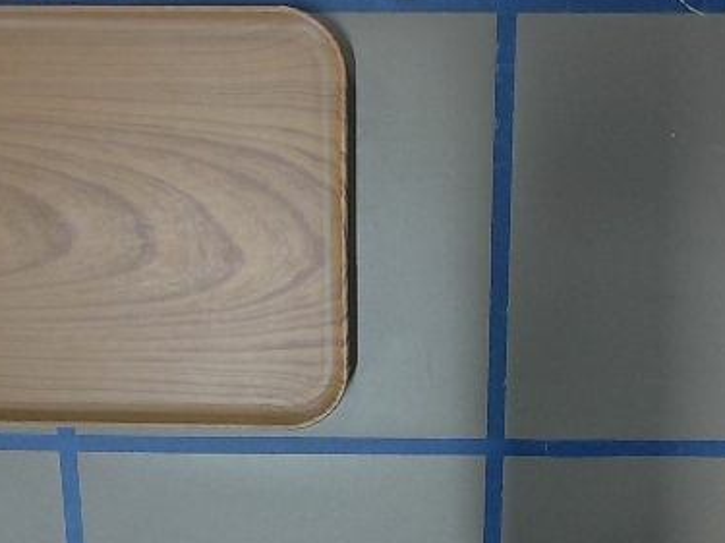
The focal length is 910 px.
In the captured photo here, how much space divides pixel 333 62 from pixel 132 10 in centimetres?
10.5

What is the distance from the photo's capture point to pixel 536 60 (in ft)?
1.487

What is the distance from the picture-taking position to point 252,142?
1.551 ft

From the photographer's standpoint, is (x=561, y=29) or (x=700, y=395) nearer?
(x=561, y=29)

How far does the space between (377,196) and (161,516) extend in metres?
0.223

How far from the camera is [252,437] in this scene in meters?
0.510

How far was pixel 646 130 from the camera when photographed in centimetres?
45.6

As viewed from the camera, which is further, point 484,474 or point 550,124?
point 484,474

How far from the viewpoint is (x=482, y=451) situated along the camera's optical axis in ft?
1.643

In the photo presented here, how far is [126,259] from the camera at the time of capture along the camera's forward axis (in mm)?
493

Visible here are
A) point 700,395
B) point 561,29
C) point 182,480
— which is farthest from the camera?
point 182,480

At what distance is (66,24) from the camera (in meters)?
0.469

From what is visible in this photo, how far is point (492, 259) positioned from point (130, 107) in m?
0.204

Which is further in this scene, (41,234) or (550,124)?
(41,234)

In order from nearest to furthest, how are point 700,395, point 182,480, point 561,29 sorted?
point 561,29 → point 700,395 → point 182,480

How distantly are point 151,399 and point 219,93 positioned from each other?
0.564 ft

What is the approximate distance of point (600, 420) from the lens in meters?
0.492

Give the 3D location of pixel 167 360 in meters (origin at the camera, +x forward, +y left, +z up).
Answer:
(0.503, 0.106, -0.049)

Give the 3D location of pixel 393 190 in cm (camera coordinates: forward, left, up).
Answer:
(47.4, -1.6, 4.3)

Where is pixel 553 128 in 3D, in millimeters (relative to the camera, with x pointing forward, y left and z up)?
(460, -99, 74)

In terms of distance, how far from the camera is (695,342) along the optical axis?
0.478m

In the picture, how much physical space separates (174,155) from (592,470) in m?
0.284

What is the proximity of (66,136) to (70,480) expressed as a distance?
19.4cm
